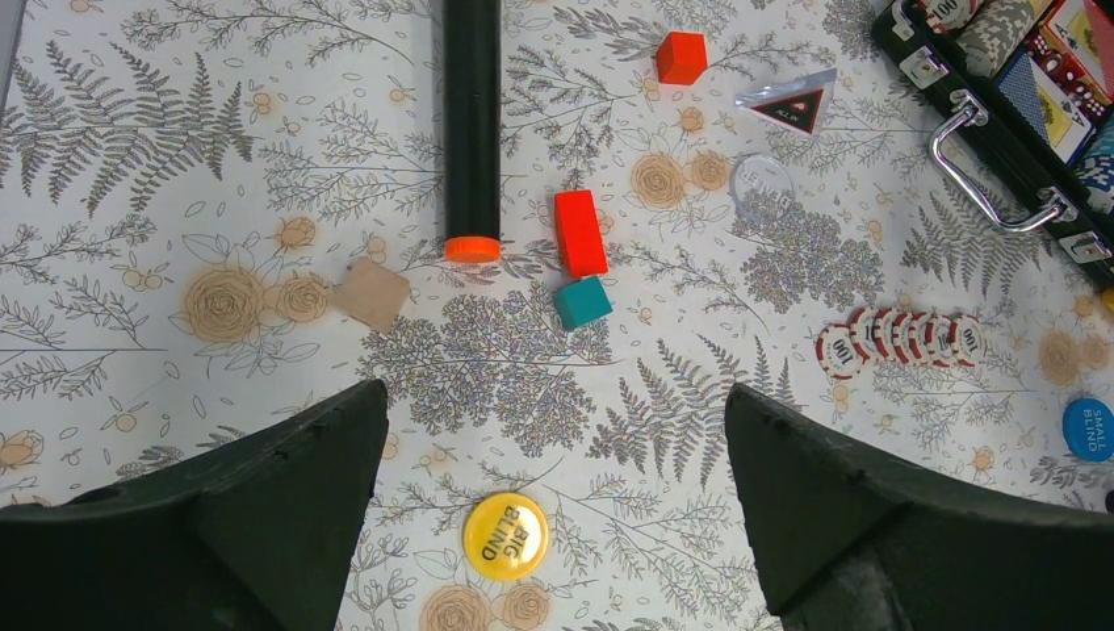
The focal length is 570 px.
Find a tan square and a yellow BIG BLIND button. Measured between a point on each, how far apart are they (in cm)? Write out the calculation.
Tan square: pixel (373, 295), depth ≈ 30.5 cm
Yellow BIG BLIND button: pixel (509, 526), depth ≈ 32.8 cm
Difference across the image ≈ 15.1 cm
Depth difference = 32.8 − 30.5 = 2.3 cm
Distance = √(difference across the image² + depth difference²) = √(15.1² + 2.3²) = 15.3 cm
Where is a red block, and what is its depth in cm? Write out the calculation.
Position in the image: (574, 207)
Opposite edges: (571, 192), (587, 276)
Apparent size = √((587 − 571)² + (276 − 192)²) = 86 px
Actual size ≈ 5.4 cm
Depth = focal length × actual size / apparent size = 570 × 5.4 / 86 = 35.8 cm
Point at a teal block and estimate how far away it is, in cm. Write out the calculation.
Position in the image: (582, 303)
Opposite edges: (559, 313), (605, 292)
Apparent size = √((605 − 559)² + (313 − 292)²) = 51 px
Actual size ≈ 3.0 cm
Depth = focal length × actual size / apparent size = 570 × 3.0 / 51 = 33.5 cm
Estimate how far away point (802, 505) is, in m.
0.101
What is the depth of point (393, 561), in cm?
31.7
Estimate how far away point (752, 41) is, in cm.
42.6
